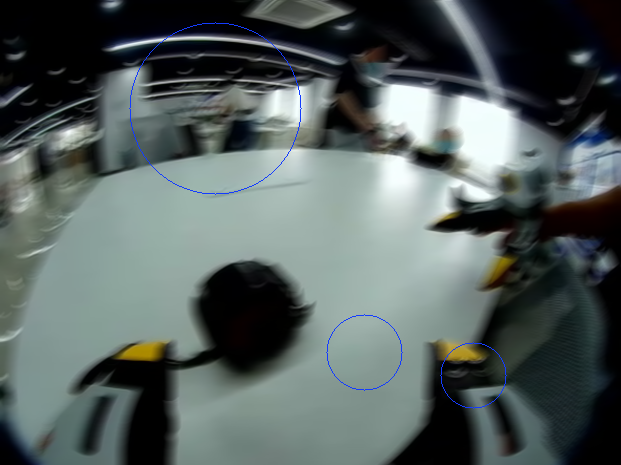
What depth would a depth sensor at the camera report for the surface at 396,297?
~0.276 m.

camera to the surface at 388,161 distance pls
~1.369 m.

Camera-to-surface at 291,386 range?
~0.162 m.

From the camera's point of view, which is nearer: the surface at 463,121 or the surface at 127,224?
The surface at 127,224.

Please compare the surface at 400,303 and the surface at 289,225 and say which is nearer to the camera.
The surface at 400,303.

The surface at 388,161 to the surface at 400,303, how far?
~1.305 m.

